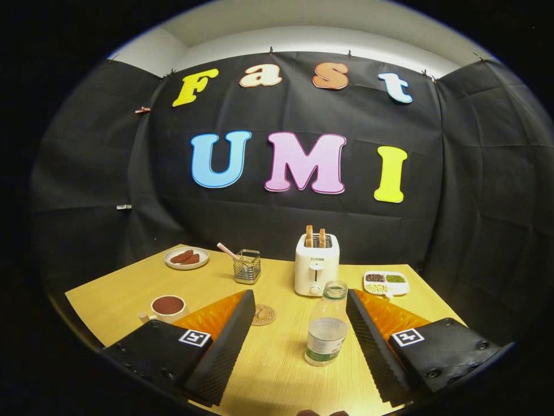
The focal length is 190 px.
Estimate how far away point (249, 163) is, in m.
0.794
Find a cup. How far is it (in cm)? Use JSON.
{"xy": [168, 307], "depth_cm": 27.3}
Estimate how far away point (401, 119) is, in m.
0.756
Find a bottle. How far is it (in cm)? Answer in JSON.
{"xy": [328, 321], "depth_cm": 20.9}
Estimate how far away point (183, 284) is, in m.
0.475
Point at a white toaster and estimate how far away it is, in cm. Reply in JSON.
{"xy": [317, 260], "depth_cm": 48.3}
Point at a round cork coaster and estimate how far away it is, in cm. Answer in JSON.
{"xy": [264, 316], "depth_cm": 37.6}
